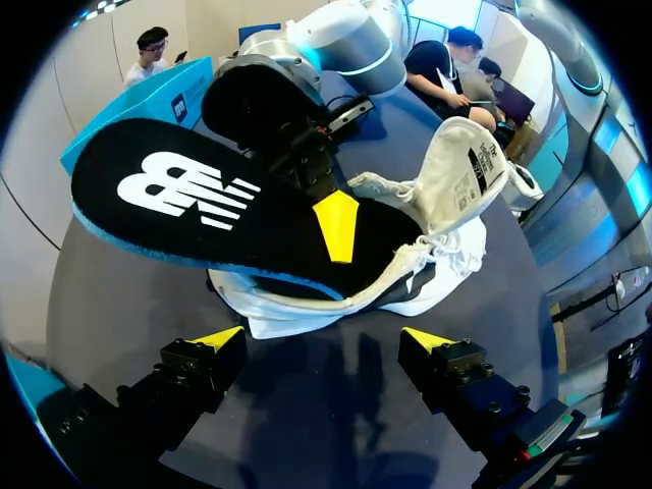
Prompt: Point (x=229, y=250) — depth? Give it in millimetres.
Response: Roughly 69 millimetres.

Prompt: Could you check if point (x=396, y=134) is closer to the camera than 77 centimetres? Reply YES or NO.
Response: YES.

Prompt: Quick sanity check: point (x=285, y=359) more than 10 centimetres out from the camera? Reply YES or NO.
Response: YES.

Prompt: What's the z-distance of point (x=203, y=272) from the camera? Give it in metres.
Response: Roughly 0.211 metres.

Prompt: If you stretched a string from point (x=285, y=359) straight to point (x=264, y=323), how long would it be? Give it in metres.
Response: Roughly 0.044 metres.

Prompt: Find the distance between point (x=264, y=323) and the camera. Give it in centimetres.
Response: Roughly 16.5 centimetres.

